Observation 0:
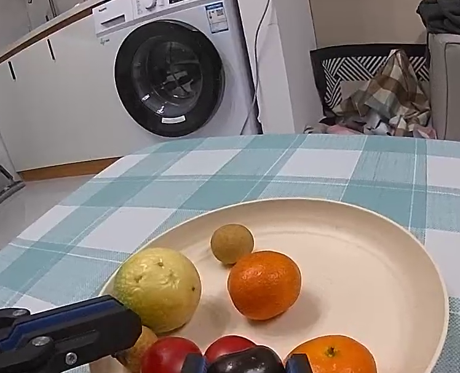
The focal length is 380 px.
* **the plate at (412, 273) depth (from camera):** 189 mm
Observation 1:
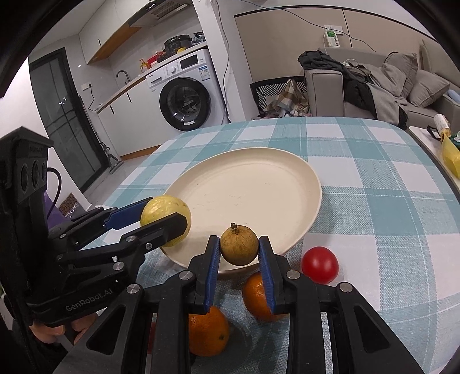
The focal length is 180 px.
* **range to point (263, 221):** 185 mm
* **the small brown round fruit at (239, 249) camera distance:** 107 mm
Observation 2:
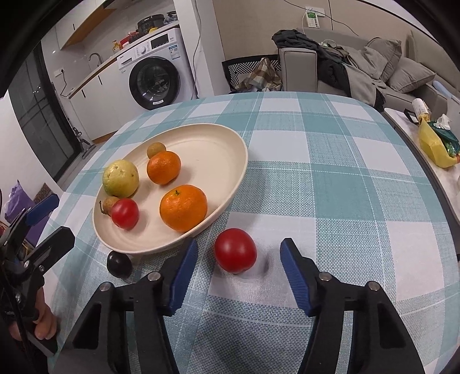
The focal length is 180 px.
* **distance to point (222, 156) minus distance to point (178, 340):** 111 mm
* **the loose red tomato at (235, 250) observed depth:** 108 mm
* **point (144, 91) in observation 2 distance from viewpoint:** 1079 mm
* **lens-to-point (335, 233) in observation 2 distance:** 127 mm
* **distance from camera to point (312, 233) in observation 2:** 132 mm
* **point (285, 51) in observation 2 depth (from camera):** 646 mm
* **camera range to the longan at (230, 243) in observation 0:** 240 mm
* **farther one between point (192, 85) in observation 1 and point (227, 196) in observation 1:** Point (192, 85) in observation 1
